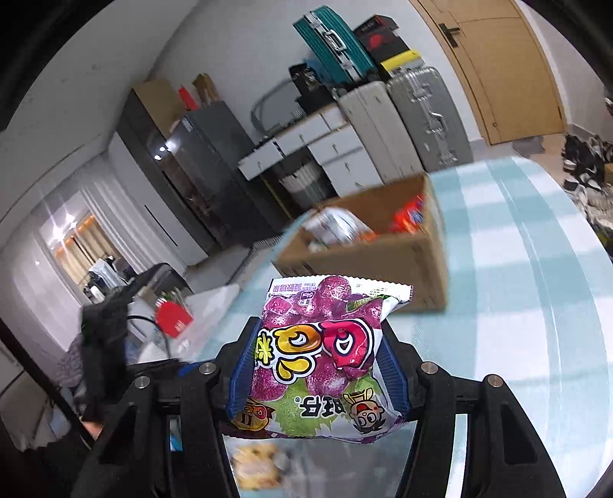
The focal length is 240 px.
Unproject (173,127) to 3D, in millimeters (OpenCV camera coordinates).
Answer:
(-1523, -1471, 1834)

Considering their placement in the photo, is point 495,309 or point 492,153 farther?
point 492,153

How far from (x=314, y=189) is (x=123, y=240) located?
10.706 ft

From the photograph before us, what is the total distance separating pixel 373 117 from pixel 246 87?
4.821ft

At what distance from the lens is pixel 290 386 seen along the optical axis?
90 millimetres

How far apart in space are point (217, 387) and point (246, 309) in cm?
47.4

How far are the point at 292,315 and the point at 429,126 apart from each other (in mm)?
1721

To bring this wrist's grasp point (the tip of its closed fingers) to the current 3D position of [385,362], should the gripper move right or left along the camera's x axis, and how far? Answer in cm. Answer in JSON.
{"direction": "right", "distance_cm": 2.5}

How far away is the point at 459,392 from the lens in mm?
62

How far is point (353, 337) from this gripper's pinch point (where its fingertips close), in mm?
38

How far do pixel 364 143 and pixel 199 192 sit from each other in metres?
1.999

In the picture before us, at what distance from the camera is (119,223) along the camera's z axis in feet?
9.142

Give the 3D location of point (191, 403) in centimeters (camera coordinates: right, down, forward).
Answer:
(-3.7, 4.1, 5.3)

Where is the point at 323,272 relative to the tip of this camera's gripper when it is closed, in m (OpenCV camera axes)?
(0.007, -0.027, 0.180)

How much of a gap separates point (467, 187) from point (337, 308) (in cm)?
48.9

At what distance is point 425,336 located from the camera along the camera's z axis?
0.258 m

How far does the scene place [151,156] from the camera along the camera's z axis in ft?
7.547

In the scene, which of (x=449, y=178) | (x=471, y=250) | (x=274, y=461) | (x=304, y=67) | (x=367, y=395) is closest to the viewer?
(x=367, y=395)

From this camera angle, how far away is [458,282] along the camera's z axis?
0.928 ft

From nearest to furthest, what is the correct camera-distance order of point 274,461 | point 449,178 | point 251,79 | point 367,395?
point 367,395
point 274,461
point 449,178
point 251,79

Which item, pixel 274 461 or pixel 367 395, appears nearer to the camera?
pixel 367 395

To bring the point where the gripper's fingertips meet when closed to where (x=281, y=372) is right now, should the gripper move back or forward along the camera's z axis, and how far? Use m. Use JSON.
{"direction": "back", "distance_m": 0.036}

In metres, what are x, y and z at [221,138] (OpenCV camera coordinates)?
(-0.970, -1.293, 1.988)

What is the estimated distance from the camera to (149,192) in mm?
2749

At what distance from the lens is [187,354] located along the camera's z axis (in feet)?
2.423

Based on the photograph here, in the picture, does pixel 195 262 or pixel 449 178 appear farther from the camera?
pixel 195 262

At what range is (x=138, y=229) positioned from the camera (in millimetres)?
3036
